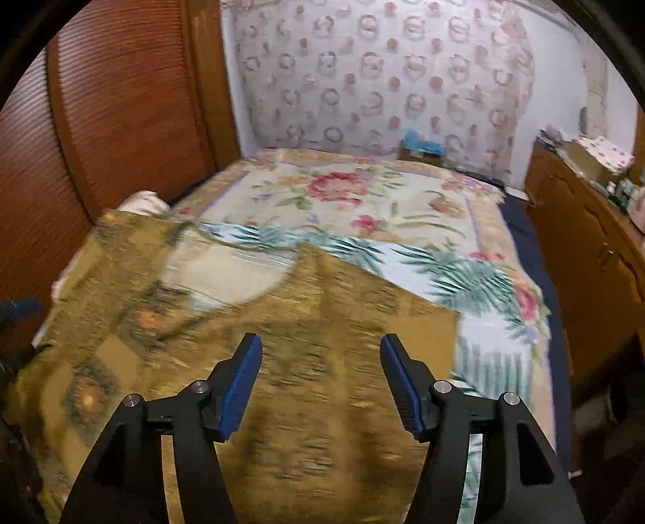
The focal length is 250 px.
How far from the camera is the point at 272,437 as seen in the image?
15.0 cm

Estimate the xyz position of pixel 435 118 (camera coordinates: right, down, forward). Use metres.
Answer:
(0.788, -1.085, 1.356)

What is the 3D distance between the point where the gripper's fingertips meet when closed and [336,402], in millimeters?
70

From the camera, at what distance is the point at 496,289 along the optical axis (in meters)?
0.230

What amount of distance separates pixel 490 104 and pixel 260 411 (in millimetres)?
1943

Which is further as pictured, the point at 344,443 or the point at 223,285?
the point at 223,285

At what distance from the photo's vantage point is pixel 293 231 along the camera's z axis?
1.056 feet

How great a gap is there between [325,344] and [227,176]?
43.21 inches

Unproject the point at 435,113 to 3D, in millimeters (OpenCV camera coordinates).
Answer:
(787, -1112, 1331)

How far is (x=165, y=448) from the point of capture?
0.434ft

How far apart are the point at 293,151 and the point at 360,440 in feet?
4.433

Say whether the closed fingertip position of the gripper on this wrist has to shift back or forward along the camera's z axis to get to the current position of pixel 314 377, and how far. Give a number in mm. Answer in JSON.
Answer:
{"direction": "forward", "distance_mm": 55}

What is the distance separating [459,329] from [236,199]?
92.7 centimetres

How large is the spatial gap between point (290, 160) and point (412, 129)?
967 millimetres

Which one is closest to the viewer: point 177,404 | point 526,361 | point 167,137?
point 177,404

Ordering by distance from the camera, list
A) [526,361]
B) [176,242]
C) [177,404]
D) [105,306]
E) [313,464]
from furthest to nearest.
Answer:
[176,242] > [105,306] > [526,361] > [313,464] > [177,404]

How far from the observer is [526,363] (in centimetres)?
16.3

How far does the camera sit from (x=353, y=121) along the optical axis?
1.584m

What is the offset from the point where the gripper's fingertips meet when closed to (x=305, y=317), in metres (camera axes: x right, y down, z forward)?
(-0.015, 0.001, 0.096)

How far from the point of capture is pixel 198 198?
2.909 feet

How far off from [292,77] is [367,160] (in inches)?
41.14

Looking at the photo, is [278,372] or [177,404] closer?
[177,404]

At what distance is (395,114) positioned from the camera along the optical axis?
1.449 meters

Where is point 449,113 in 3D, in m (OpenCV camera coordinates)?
(0.875, -1.102, 1.288)

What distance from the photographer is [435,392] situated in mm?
71

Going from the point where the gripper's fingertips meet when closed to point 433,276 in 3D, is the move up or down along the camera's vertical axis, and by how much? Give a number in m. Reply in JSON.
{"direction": "up", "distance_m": 0.035}

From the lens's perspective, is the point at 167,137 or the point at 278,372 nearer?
the point at 278,372
